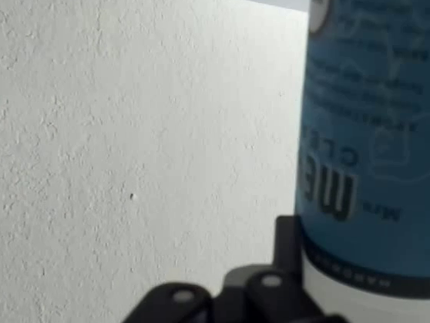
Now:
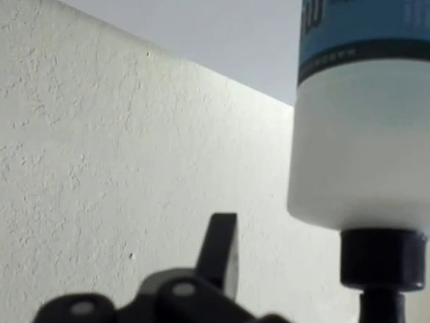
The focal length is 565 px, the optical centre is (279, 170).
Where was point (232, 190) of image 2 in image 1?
[234, 99]
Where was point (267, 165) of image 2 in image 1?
[270, 60]
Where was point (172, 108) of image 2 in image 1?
[150, 15]
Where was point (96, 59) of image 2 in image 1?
out of view
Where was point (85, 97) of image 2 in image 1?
[41, 25]
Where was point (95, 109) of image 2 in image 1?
[57, 38]
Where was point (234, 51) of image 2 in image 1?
out of view
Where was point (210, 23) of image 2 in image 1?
out of view
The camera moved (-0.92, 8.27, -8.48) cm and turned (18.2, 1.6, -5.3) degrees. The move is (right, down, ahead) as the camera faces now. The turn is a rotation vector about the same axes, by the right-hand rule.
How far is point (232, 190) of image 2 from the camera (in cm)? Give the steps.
In image 1: (234, 99)
Lens distortion: small
Without the rotation = (234, 99) rotated by (-18.2, -1.6, 5.3) degrees = (216, 275)
Disparity in y = 275 - 190 = 85 px
Pixels from centre = 275 - 170 = 105 px
Depth = (focal length * move down - pixels from centre * move ahead) / disparity = (565 * 8.27 - 105 * (-8.48)) / 85 = (4672.55 - (-890.4)) / 85 = 5562.95 / 85 = 65.4 cm
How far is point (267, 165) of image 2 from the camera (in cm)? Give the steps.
In image 1: (270, 60)
Lens distortion: small
Without the rotation = (270, 60) rotated by (-18.2, -1.6, 5.3) degrees = (256, 240)
Disparity in y = 240 - 165 = 75 px
Pixels from centre = 240 - 170 = 70 px
Depth = (focal length * move down - pixels from centre * move ahead) / disparity = (565 * 8.27 - 70 * (-8.48)) / 75 = (4672.55 - (-593.6)) / 75 = 5266.15 / 75 = 70.2 cm
